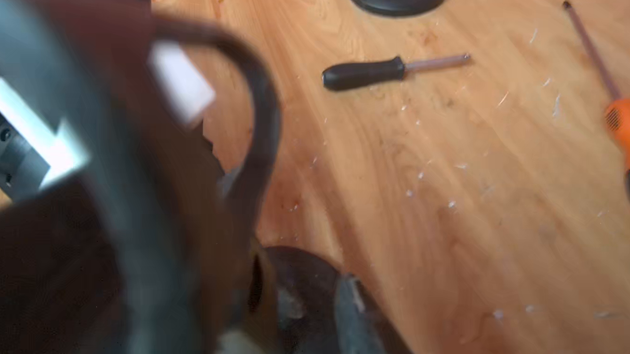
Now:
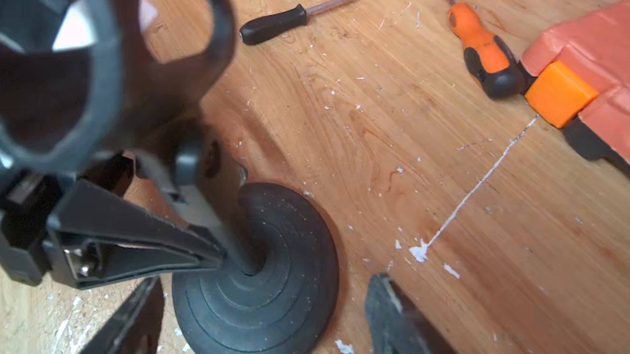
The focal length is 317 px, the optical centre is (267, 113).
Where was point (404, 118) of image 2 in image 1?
[516, 239]
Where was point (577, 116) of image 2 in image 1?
out of view
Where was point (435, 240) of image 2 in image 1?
out of view
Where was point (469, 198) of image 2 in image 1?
out of view
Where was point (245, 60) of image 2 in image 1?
[322, 107]
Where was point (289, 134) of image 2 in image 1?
[355, 213]
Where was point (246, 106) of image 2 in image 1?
[313, 163]
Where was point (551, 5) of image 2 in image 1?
out of view
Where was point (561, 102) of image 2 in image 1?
out of view
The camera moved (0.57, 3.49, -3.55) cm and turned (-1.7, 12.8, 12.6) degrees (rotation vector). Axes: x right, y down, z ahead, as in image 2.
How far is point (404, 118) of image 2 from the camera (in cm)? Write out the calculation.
Same point in image 1: (516, 239)
Lens distortion: small, but non-square pixels can throw off triangulation
Depth ≈ 28.1 cm
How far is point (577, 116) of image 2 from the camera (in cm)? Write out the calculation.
Same point in image 1: out of view, so can't triangulate
Depth ≈ 23.5 cm
